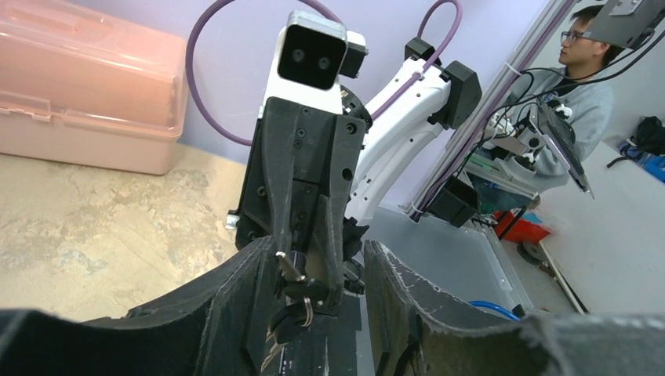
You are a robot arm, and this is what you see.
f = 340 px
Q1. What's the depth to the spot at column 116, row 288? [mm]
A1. roughly 454 millimeters

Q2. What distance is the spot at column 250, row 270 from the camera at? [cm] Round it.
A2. roughly 10 centimeters

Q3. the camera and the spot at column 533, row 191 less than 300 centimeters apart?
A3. yes

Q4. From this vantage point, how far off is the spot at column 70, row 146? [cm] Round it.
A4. roughly 55 centimeters

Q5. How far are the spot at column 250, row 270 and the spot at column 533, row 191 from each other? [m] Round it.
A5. roughly 1.62 meters

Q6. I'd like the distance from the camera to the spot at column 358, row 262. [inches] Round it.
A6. roughly 27 inches

